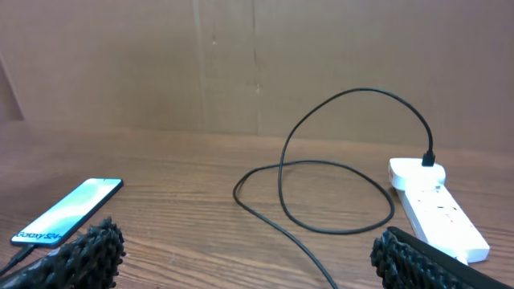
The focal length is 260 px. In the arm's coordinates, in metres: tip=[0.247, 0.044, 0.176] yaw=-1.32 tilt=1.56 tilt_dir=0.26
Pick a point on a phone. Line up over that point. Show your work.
Phone: at (49, 231)
Where the gripper would land: below the image
Error right in the image ≈ -0.301 m
Error up in the image ≈ 0.202 m
Image right, in the arm's axes = (cos(yaw), sin(yaw)) = (cos(-1.32), sin(-1.32)) = (0.248, -0.969)
Image up, in the arm's axes = (-sin(yaw), cos(yaw)) = (0.969, 0.248)
Move = error right × image right + error up × image up = -0.301 × (0.248, -0.969) + 0.202 × (0.969, 0.248) = (0.121, 0.342) m
Goal = tip + move = (0.247, 0.044) + (0.121, 0.342) = (0.368, 0.386) m
Length of the move = √(0.121² + 0.342²) = 0.363 m
Lined up before the move (within 0.02 m)? 0.363 ≥ 0.02, so no
